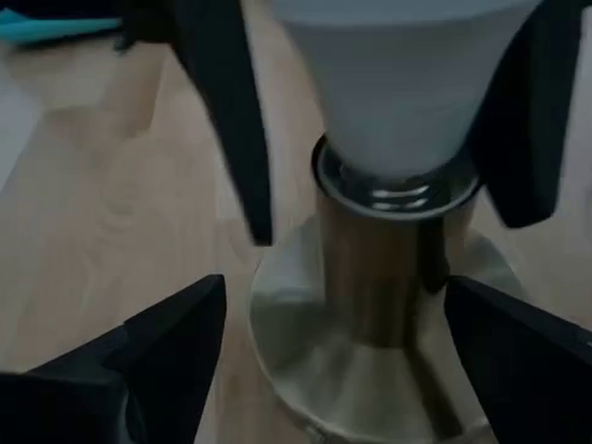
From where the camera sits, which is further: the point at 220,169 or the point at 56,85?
the point at 56,85

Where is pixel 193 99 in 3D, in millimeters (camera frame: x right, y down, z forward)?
(-73, -87, 286)

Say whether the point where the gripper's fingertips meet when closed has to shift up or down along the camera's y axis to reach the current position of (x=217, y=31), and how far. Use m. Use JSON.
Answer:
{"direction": "up", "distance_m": 0.053}

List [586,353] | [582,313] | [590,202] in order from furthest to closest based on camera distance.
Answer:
[590,202] → [582,313] → [586,353]

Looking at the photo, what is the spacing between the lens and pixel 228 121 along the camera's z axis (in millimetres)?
73

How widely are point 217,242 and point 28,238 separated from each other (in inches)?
4.02

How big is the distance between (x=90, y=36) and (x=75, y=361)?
412mm

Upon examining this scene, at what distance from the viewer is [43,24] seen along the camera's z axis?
0.360m

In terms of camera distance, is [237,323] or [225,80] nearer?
[225,80]

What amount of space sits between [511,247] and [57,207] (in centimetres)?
23.1

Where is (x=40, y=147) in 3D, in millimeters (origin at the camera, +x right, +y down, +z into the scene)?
(-168, -49, 266)

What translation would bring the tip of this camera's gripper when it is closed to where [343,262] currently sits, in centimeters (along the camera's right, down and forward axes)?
(0.1, -0.9, 0.2)

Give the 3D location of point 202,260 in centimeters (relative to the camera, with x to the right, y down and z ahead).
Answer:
(-4.3, 1.8, 18.6)

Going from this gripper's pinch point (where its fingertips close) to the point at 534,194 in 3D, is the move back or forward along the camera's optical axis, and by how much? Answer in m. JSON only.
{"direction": "back", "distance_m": 0.030}

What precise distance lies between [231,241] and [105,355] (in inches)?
5.05

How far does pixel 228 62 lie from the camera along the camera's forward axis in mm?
71

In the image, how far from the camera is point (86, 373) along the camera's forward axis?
0.193ft

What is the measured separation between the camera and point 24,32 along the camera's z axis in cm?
36.2

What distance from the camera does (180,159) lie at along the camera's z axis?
0.240 m

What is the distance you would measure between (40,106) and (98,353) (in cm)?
30.8

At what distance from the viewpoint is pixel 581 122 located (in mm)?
222

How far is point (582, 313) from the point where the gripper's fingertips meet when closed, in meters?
0.104

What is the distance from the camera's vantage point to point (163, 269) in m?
0.185

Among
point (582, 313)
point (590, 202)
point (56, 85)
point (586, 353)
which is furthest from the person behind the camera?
point (56, 85)

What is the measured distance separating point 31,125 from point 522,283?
321mm

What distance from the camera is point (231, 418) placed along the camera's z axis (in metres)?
0.137

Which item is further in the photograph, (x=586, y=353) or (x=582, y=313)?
(x=582, y=313)
